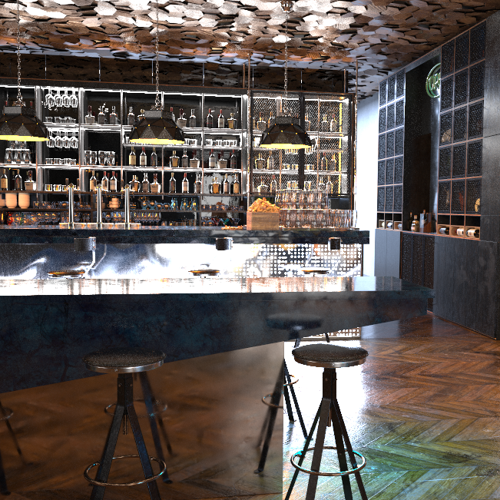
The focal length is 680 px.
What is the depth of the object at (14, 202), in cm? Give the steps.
Opposite edges: (5, 200), (30, 200)
Actual span ~ 33.9 cm
Span in pixels = 30 - 5 = 25 px
Depth = focal length * actual span / span in pixels = 680 * 33.9 / 25 = 922.1 cm
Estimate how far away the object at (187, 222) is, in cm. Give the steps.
Opposite edges: (172, 224), (198, 224)
Actual span ~ 36.5 cm
Span in pixels = 198 - 172 = 26 px
Depth = focal length * actual span / span in pixels = 680 * 36.5 / 26 = 954.6 cm
